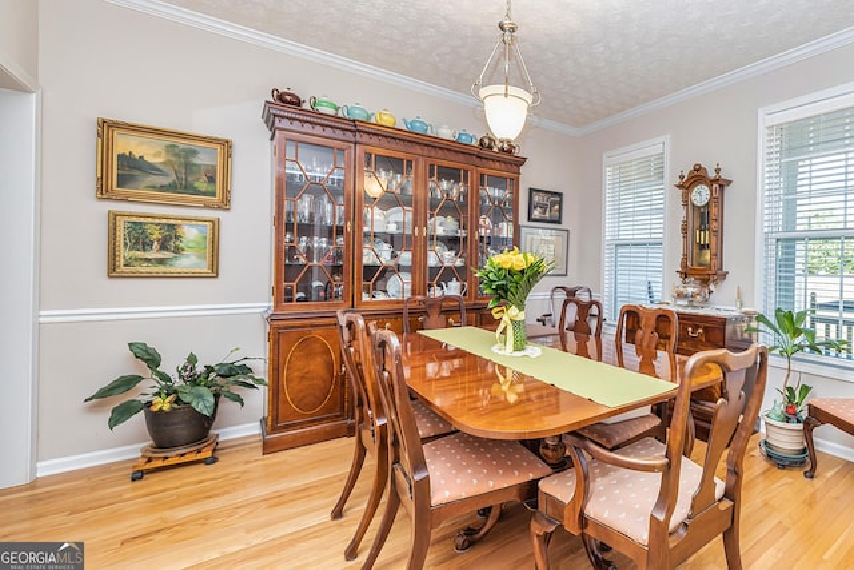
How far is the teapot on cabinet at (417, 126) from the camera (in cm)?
324.8
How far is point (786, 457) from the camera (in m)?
2.538
